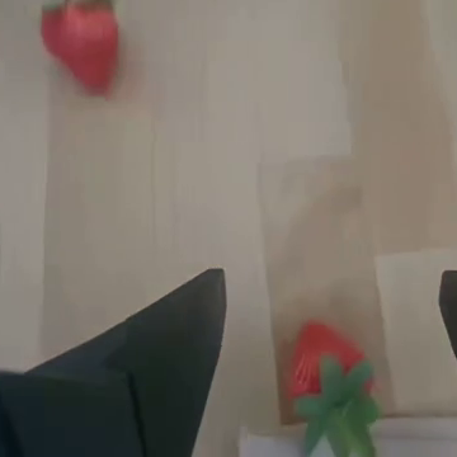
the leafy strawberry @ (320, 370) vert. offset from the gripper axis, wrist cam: Down: 5 cm.
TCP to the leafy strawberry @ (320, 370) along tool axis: 3 cm.
